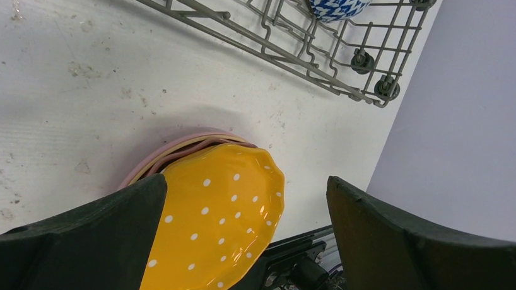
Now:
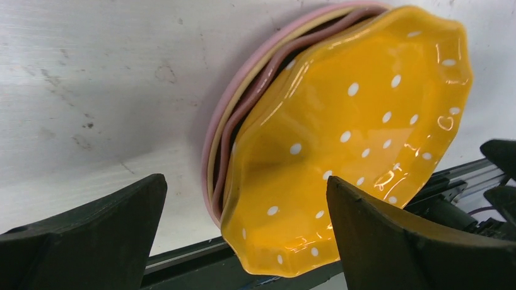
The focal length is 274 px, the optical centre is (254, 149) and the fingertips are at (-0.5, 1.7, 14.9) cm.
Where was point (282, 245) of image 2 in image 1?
out of view
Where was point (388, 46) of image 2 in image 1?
[227, 159]
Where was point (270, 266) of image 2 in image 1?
out of view
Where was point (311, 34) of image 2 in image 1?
[178, 153]
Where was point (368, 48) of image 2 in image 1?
[213, 160]
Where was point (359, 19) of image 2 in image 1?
[208, 144]
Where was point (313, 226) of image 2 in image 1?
[186, 276]
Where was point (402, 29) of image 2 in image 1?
[232, 151]
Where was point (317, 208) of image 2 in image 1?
[189, 261]
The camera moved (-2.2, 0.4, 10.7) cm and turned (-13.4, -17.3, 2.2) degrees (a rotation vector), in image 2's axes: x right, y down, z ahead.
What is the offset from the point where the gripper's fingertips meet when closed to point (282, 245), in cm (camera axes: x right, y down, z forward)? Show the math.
In image 1: out of view, so can't triangulate
Estimated depth ≈ 20.8 cm
Right of the camera = (x - centre x) · depth / focal length = (282 - 254) · 20.8 / 274 = 2.1 cm
Down from the camera = (y - centre y) · depth / focal length = (245 - 149) · 20.8 / 274 = 7.3 cm
From the fingertips = (right, down, depth) - fingertips = (2.1, 7.3, 20.8) - (-0.5, 1.7, 14.9) = (2.6, 5.6, 5.9) cm
Between the fingers? no
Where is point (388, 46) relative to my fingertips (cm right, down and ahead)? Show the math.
In image 1: (227, 159)
Lens distortion: small
Without the rotation = (227, 159) rotated by (13.4, 17.3, -2.2) degrees = (310, 93)
Disparity in x = 310 - 388 = -78 px
Pixels from centre = 310 - 254 = 56 px
Depth = (focal length · move right - pixels from centre · move ahead) / disparity = (274 · (-2.2) - 56 · 10.7) / (-78) = (-602.8 - 599.2) / (-78) = -1202 / (-78) = 15.4 cm
Right of the camera = (x - centre x) · depth / focal length = (388 - 254) · 15.4 / 274 = 7.5 cm
Down from the camera = (y - centre y) · depth / focal length = (46 - 149) · 15.4 / 274 = -5.8 cm
From the fingertips = (right, down, depth) - fingertips = (7.5, -5.8, 15.4) - (-0.5, 1.7, 14.9) = (8.0, -7.5, 0.5) cm
Between the fingers? no
